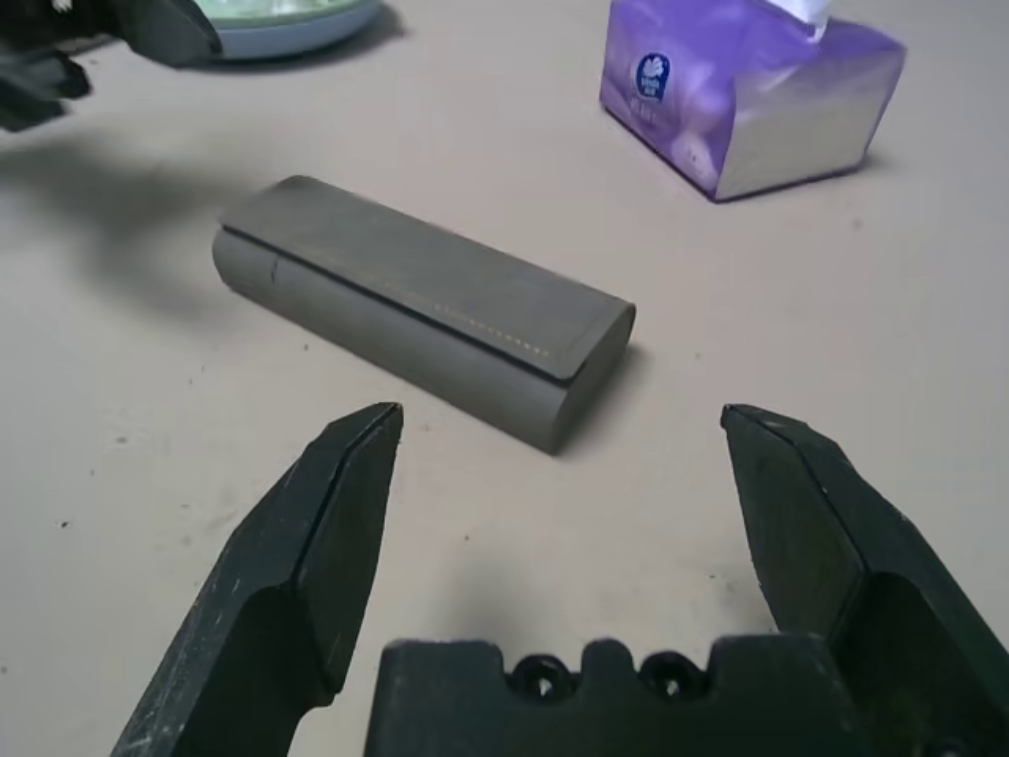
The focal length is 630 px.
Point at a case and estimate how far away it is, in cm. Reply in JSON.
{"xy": [426, 308], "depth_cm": 20.5}
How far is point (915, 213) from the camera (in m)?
0.311
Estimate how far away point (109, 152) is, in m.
0.323
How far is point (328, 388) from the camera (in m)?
0.214
